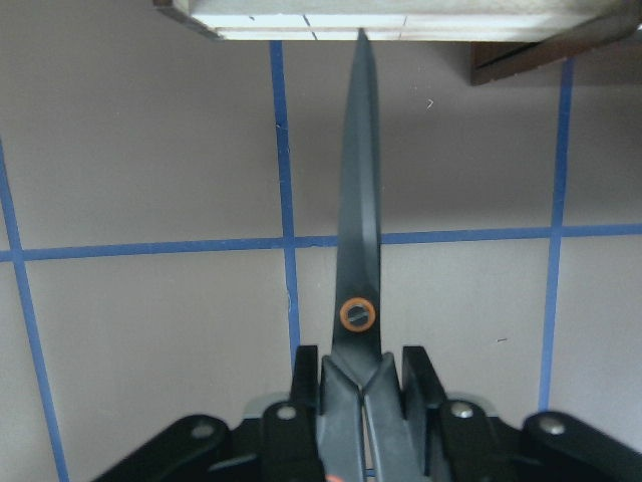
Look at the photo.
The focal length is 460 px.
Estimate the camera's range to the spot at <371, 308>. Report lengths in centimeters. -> 14.2 centimeters.
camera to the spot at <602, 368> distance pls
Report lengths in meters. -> Estimated at 0.437 meters.
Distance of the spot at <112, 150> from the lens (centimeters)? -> 38.7 centimeters or so.
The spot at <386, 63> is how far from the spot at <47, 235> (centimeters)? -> Somewhere around 32.2 centimeters.
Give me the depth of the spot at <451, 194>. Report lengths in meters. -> I'd estimate 0.403 meters.
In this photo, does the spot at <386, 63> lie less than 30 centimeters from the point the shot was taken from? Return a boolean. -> False
